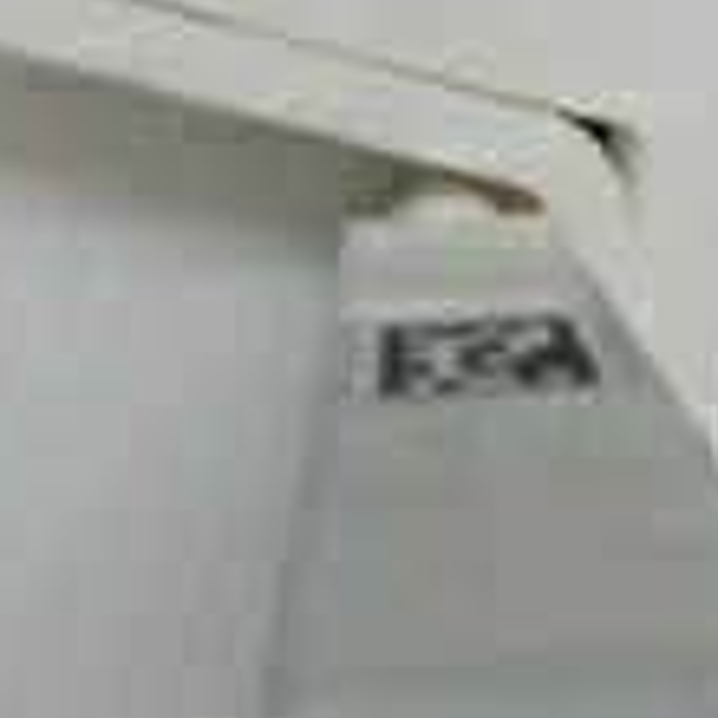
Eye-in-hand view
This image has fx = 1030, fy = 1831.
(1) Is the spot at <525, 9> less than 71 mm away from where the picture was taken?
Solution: no
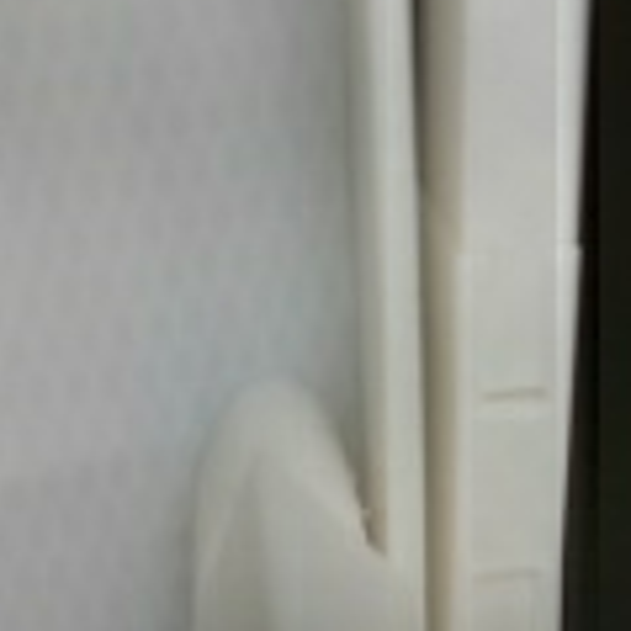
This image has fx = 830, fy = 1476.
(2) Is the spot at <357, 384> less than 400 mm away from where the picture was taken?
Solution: yes
